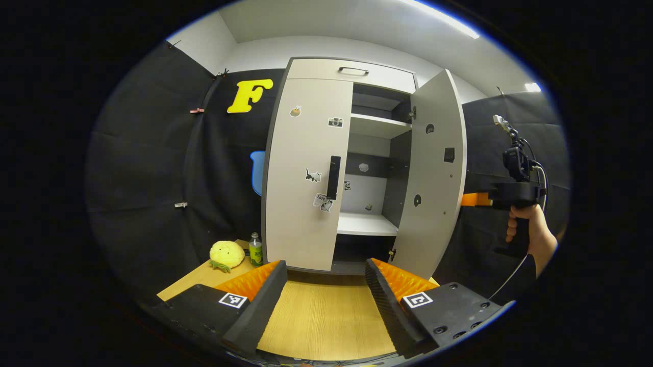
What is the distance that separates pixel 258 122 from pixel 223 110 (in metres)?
0.31

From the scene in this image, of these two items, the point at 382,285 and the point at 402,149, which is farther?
the point at 402,149

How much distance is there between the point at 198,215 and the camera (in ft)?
2.82

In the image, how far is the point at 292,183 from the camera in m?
0.52

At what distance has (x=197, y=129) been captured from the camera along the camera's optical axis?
2.535 ft

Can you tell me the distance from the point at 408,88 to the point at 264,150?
2.682 feet

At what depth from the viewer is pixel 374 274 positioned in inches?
4.61

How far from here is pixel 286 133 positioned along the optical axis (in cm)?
50.4

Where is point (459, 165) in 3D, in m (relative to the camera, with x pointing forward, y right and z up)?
(0.258, 0.286, 0.049)

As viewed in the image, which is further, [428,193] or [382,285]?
[428,193]

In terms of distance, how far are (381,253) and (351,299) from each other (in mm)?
302

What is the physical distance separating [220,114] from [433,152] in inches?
46.17

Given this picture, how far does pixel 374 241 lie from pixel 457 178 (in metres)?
0.66

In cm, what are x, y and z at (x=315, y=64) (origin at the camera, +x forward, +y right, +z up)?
(47.9, -3.7, 54.4)

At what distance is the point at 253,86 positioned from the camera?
32.35 inches

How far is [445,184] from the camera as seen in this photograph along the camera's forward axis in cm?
30.8

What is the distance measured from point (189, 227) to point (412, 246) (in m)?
1.26

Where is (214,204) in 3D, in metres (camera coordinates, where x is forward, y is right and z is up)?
(0.901, -0.738, -0.145)

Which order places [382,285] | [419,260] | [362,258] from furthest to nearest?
[362,258], [419,260], [382,285]

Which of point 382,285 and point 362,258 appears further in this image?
point 362,258

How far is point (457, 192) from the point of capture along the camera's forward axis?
26.1 centimetres

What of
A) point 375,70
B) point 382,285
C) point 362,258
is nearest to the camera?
point 382,285

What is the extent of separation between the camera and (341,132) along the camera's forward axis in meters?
0.50
